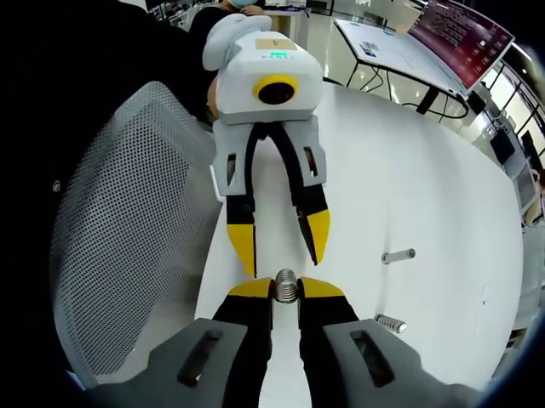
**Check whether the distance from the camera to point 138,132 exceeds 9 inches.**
no

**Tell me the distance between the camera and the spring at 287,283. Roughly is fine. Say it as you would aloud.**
four inches

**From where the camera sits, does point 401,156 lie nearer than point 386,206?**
no

